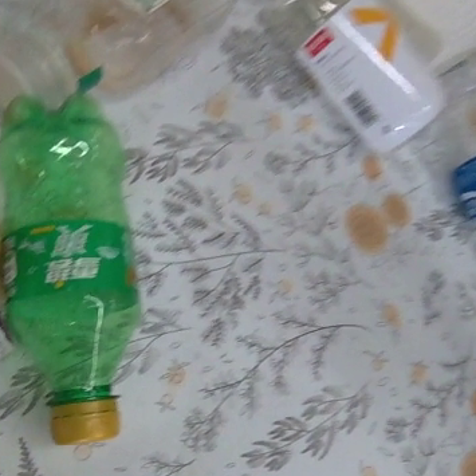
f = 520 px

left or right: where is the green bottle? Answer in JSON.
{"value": "left"}
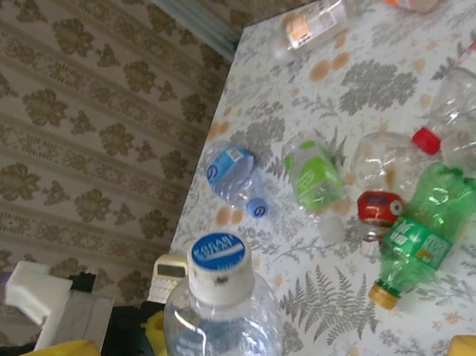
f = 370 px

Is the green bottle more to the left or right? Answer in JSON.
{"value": "right"}
